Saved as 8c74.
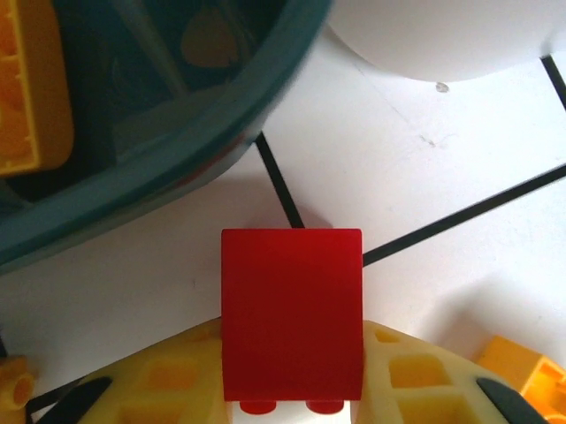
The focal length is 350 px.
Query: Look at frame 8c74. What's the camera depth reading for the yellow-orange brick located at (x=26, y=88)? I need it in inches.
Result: 3.4 inches or so.
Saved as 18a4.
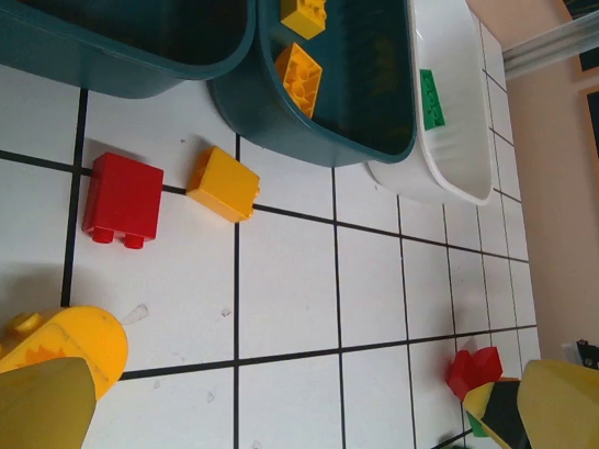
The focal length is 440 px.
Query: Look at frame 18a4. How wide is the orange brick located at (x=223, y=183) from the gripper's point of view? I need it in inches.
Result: 1.7 inches or so.
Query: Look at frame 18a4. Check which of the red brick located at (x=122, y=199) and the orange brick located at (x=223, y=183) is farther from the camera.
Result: The orange brick lies farther out.
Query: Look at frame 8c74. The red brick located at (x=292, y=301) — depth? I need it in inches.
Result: The depth is 2.9 inches.
